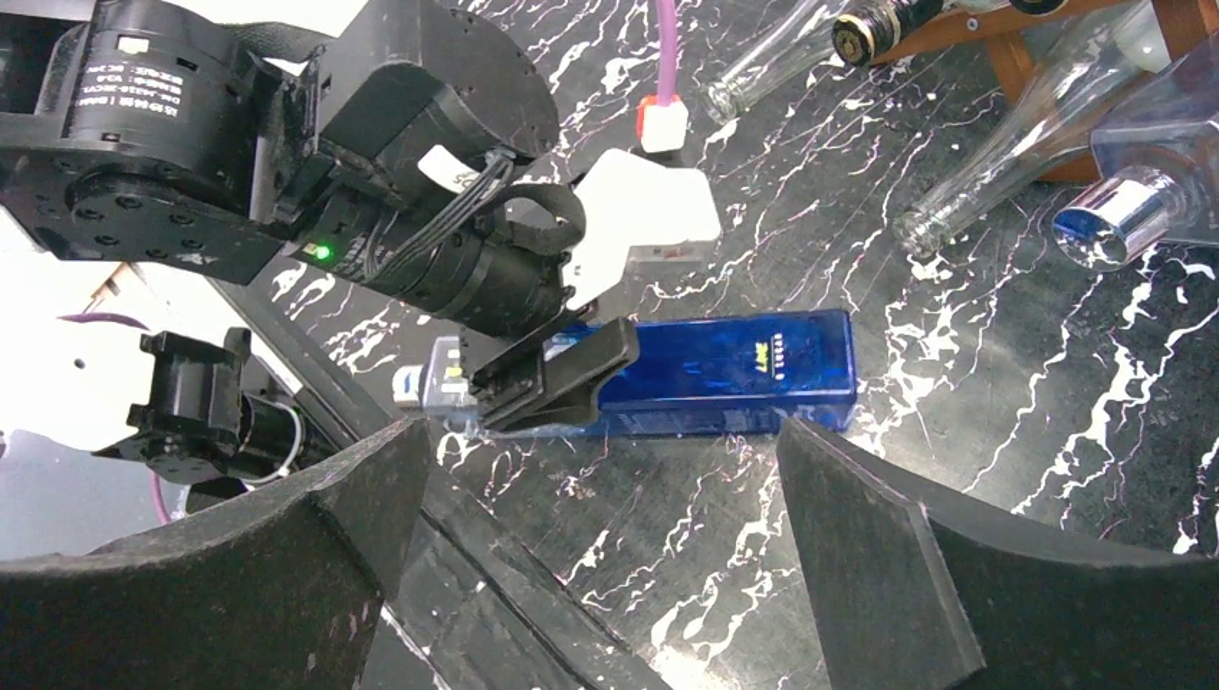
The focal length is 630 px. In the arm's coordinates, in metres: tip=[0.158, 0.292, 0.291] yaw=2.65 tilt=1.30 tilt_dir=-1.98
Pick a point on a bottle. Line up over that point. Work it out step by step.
Bottle: at (1106, 51)
Spot straight below the gripper: (728, 550)
Error right in the image ≈ 0.236 m
Error up in the image ≈ 0.240 m
Image right, in the arm's axes = (cos(yaw), sin(yaw)) = (cos(2.65), sin(2.65)) = (-0.882, 0.472)
Image up, in the arm's axes = (-sin(yaw), cos(yaw)) = (-0.472, -0.882)
Move = error right × image right + error up × image up = 0.236 × (-0.882, 0.472) + 0.240 × (-0.472, -0.882) = (-0.321, -0.100) m
New position = tip + move = (0.158, 0.292) + (-0.321, -0.100) = (-0.163, 0.192) m
Length of the move = √((-0.321)² + (-0.100)²) = 0.336 m
Lined up already (within 0.02 m)? 0.336 ≥ 0.02, so no
